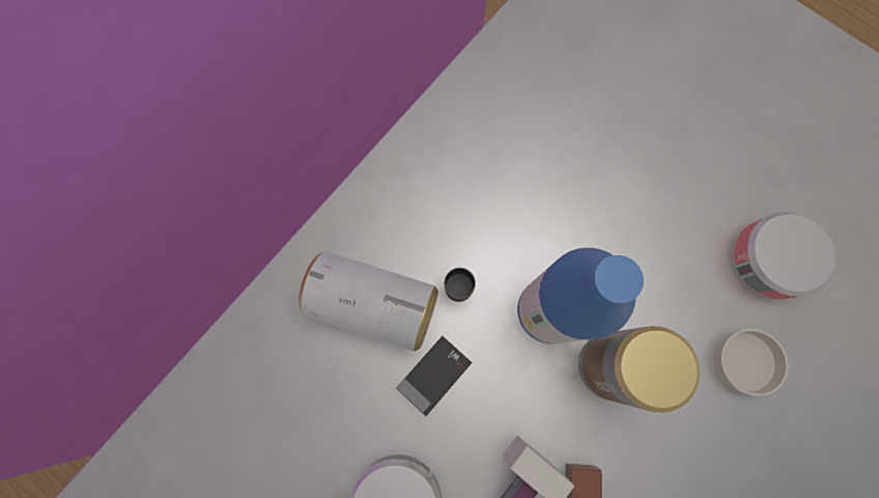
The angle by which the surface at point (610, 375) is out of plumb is 0 deg.
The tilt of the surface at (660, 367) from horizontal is 0 deg.
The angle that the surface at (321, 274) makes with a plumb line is 77 deg.
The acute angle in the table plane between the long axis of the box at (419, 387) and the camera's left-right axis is 48 deg.
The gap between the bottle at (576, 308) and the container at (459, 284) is 4.7 cm.
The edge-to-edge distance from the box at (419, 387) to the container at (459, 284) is 3.7 cm.
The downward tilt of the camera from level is 78 deg.
